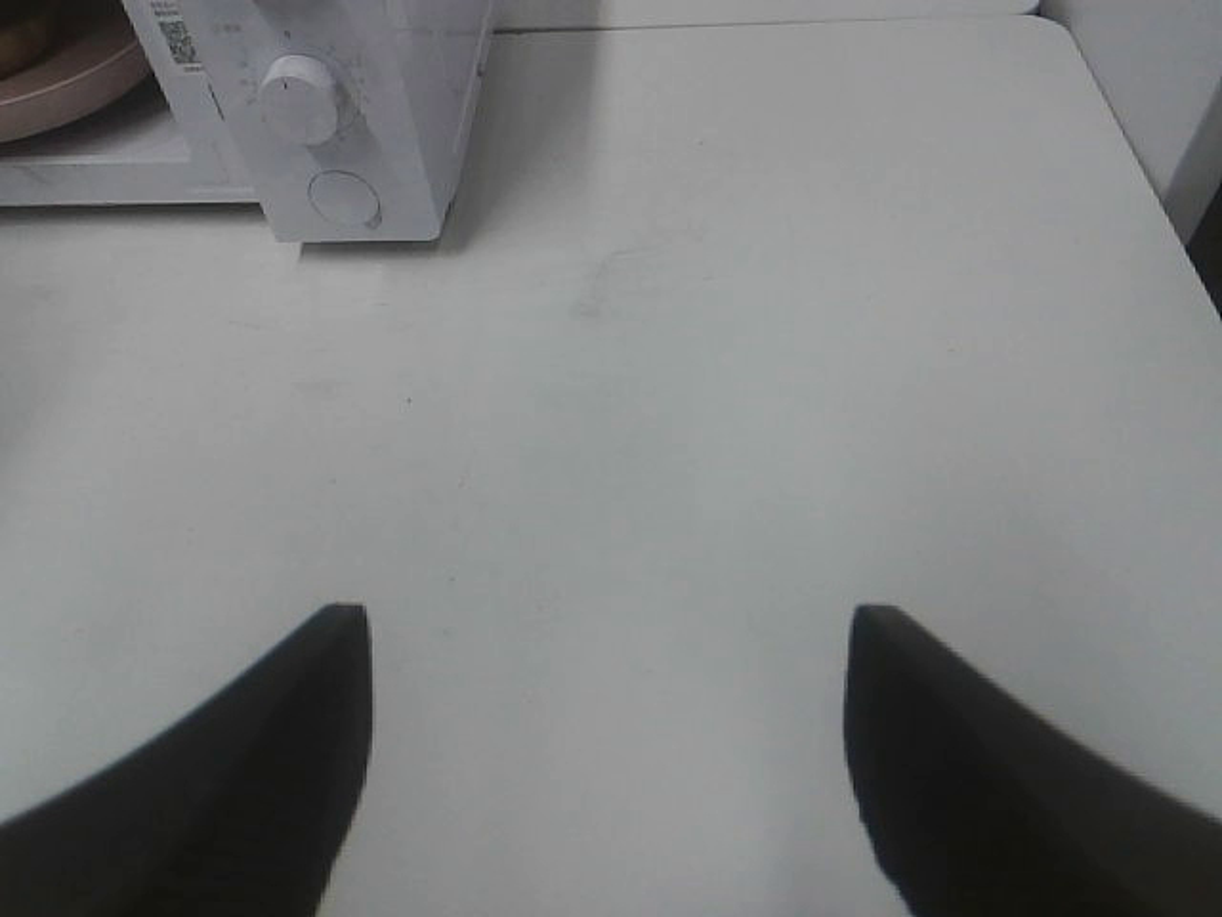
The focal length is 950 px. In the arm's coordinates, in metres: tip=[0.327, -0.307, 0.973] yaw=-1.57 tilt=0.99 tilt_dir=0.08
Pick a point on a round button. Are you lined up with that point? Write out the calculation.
Round button: pixel (346, 197)
Spot straight below the gripper: below the picture
Error right in the picture ≈ -0.157 m
Error up in the picture ≈ 0.341 m
Picture right, in the arm's axes = (cos(yaw), sin(yaw)) = (cos(-1.57), sin(-1.57)) = (0.001, -1.000)
Picture up, in the arm's axes = (-sin(yaw), cos(yaw)) = (1.000, 0.001)
Move = error right × picture right + error up × picture up = -0.157 × (0.001, -1.000) + 0.341 × (1.000, 0.001) = (0.341, 0.157) m
Target = tip + move = (0.327, -0.307) + (0.341, 0.157) = (0.668, -0.150) m
Distance to move = √(0.341² + 0.157²) = 0.375 m
Lined up (within 0.02 m)? 0.375 ≥ 0.02, so no
